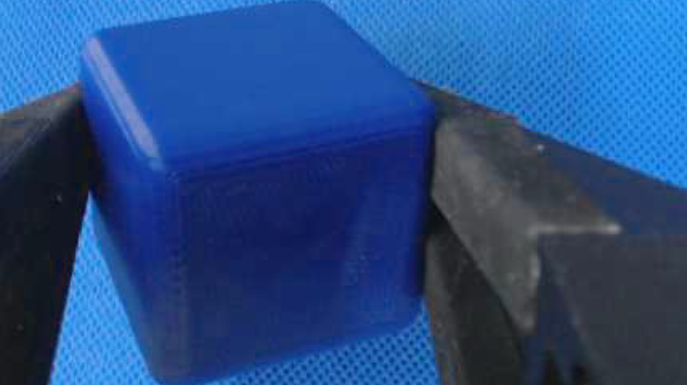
[request] How wide must the gripper open to fit around the blue block? Report lengths in centimeters.
[reply] 4.5 cm
